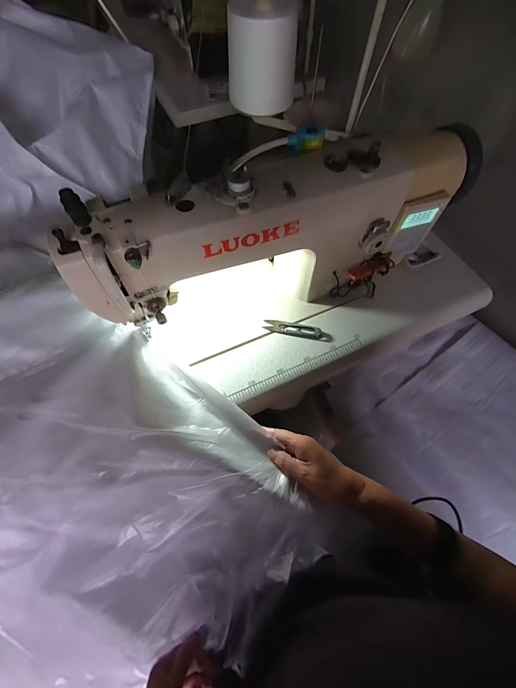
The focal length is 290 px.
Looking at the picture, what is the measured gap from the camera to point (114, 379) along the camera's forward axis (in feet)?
1.450

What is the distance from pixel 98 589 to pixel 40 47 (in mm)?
1298

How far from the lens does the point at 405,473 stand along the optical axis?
25.45 inches

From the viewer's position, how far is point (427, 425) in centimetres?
65.1

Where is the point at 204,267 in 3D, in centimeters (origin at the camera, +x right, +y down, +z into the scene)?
(-6.7, -9.6, 35.9)

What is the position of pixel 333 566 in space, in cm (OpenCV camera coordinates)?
(11.0, 32.5, 41.6)

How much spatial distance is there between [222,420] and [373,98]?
2.297 feet

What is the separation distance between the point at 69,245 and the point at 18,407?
26.1 cm

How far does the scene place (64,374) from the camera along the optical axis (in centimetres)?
44.3

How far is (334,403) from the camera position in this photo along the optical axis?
80.2cm

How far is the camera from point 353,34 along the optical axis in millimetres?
572

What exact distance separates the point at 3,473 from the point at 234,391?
31.7cm

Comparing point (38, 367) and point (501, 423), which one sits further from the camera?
point (501, 423)

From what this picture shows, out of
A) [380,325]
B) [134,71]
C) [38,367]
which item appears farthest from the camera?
[134,71]

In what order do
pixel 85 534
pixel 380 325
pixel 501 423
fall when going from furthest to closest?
1. pixel 501 423
2. pixel 380 325
3. pixel 85 534

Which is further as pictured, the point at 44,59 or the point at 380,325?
the point at 44,59

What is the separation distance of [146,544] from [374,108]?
2.872ft

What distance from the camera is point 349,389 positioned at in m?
0.740

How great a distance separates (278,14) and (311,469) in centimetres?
79.7

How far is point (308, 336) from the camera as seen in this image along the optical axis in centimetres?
50.5

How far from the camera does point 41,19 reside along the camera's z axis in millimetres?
836

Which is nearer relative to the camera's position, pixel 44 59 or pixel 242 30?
pixel 242 30

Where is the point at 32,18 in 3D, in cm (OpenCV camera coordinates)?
(-65.4, -94.3, 82.7)
